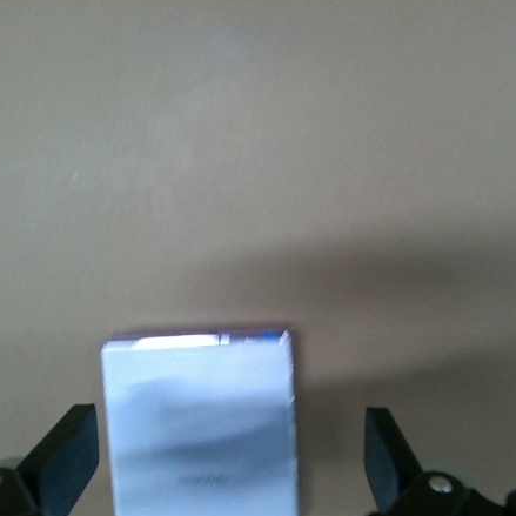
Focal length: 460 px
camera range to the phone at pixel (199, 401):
0.181 m
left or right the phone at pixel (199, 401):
left
